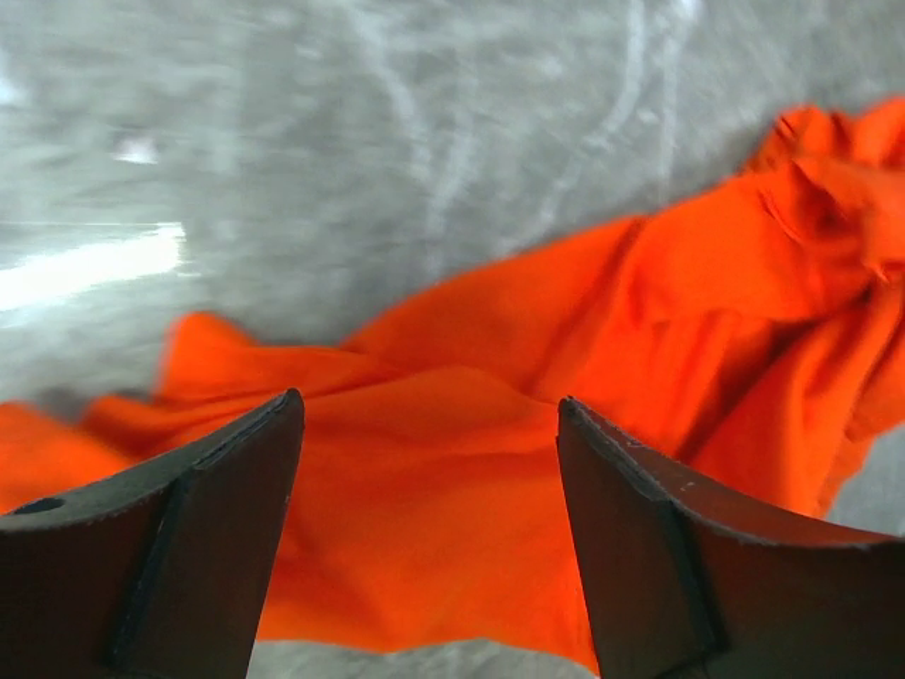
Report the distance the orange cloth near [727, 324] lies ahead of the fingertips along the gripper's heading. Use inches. roughly 3.4 inches
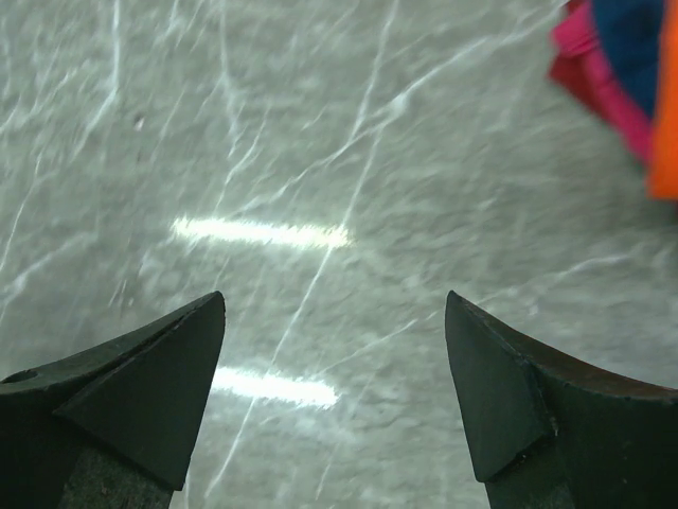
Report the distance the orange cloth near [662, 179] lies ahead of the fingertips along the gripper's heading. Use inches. roughly 3.4 inches
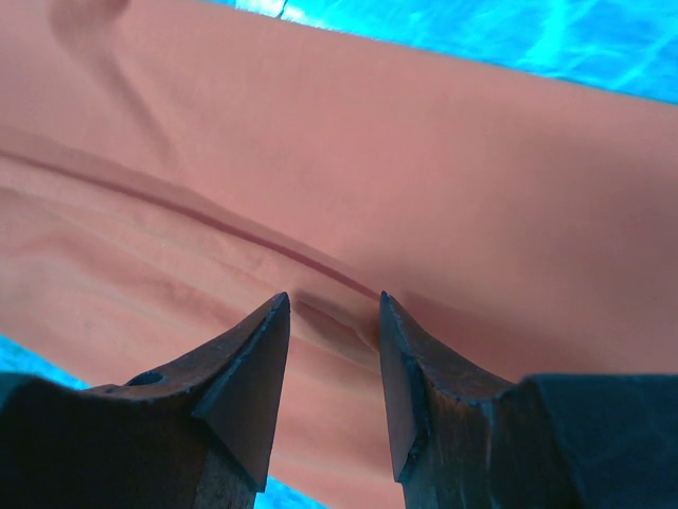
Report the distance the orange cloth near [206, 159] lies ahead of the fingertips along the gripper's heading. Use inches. roughly 2.5 inches
